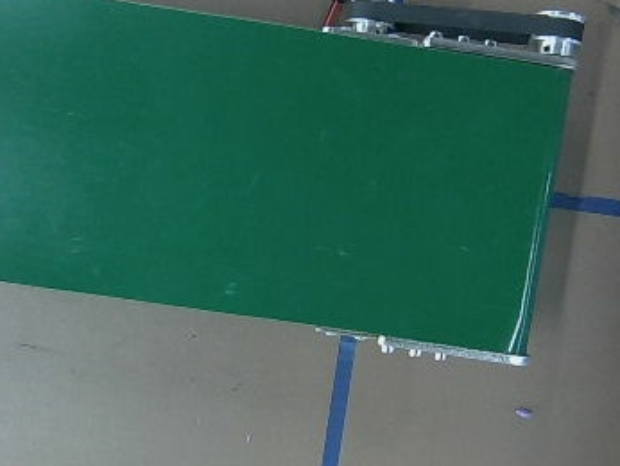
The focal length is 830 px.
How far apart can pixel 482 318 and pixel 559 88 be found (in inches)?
4.86

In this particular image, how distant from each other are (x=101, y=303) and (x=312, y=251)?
0.148 meters

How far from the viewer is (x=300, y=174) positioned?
0.423 meters

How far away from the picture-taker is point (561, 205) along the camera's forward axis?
49.9 centimetres

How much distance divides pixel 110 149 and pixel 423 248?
0.548ft

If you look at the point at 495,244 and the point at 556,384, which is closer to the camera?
the point at 495,244

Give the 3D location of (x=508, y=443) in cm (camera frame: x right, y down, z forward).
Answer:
(12.2, 13.0, 50.4)

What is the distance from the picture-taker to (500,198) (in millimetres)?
426

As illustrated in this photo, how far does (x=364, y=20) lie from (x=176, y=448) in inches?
10.75

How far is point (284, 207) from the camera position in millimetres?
424

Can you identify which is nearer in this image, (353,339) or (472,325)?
(472,325)

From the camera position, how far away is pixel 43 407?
0.496 meters

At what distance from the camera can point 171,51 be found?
42.0 centimetres

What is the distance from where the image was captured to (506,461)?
50.5 cm

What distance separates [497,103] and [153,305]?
0.754ft

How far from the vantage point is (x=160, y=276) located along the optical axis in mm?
424

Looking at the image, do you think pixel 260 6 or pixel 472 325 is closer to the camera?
pixel 472 325

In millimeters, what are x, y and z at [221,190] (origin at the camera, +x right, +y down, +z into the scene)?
(-45, -21, 423)

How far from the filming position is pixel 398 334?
0.426 m

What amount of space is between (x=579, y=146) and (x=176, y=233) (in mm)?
247

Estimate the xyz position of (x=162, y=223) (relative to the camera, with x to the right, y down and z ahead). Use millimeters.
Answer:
(-75, -5, 423)
